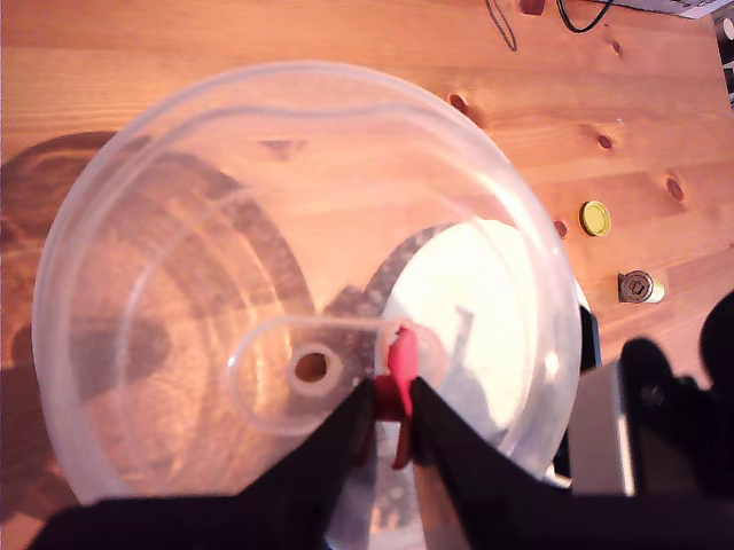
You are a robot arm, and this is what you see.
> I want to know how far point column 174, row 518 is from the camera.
I'd say 2.2 inches.
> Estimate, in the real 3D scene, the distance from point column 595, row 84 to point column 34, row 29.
Roughly 16.7 inches.
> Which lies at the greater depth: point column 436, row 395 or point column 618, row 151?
That would be point column 618, row 151.
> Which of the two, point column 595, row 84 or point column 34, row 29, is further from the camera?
Point column 595, row 84, I'd say.
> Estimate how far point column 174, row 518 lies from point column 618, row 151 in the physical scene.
roughly 19.7 inches
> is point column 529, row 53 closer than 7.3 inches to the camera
No.
